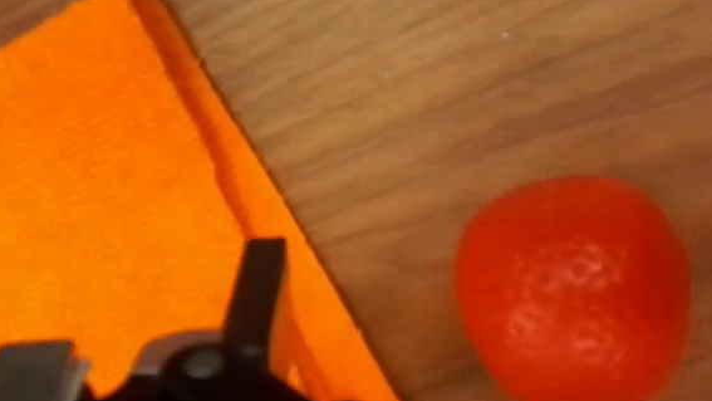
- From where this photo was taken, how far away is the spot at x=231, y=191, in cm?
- The spot at x=231, y=191 sits 19.8 cm from the camera.
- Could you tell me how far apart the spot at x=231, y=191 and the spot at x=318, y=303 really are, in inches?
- Measured in 3D, the distance from the spot at x=231, y=191 to the spot at x=318, y=303 is 1.2 in.
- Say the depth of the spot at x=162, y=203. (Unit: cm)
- From where the picture was taken, the spot at x=162, y=203 is about 19.8 cm away.
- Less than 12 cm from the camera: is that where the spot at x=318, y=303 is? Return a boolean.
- false
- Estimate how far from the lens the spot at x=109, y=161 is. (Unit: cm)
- The estimated depth of the spot at x=109, y=161 from the camera is 20.0 cm.
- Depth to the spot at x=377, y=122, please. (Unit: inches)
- The spot at x=377, y=122 appears at a camera distance of 7.8 in.
